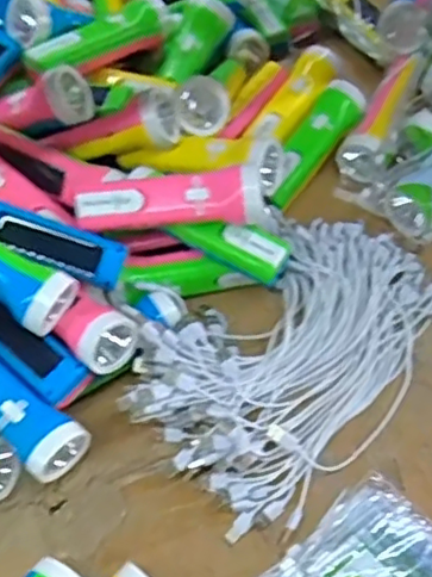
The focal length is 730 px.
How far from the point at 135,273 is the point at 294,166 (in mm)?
211

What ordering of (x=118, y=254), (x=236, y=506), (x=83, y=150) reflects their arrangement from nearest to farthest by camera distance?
(x=236, y=506) → (x=118, y=254) → (x=83, y=150)

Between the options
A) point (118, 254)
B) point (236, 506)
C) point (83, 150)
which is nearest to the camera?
point (236, 506)

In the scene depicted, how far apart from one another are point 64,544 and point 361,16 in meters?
0.669

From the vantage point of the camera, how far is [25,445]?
23.74 inches

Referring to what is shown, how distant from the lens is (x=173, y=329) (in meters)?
0.642

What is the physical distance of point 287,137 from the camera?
802 mm

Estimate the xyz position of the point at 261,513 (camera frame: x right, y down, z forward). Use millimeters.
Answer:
(37, 185, 585)

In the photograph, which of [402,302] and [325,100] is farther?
[325,100]

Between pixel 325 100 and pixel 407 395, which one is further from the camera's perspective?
pixel 325 100

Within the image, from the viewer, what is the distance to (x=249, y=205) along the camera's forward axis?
638 millimetres

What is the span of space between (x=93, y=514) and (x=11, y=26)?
512mm

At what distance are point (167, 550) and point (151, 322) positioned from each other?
0.628 ft

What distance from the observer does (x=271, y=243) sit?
2.154 feet

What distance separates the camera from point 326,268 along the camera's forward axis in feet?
2.255

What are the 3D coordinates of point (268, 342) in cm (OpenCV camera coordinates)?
(4.8, 5.0, 66.2)

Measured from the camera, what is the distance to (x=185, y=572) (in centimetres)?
57.2

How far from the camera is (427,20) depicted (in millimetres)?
783

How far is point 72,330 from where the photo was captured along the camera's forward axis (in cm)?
63.8

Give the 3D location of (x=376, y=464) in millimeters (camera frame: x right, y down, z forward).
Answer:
(136, 149, 598)

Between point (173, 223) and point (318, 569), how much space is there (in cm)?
32.3

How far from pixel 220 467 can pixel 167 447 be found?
2.52 inches

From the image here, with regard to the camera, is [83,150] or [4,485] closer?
[4,485]
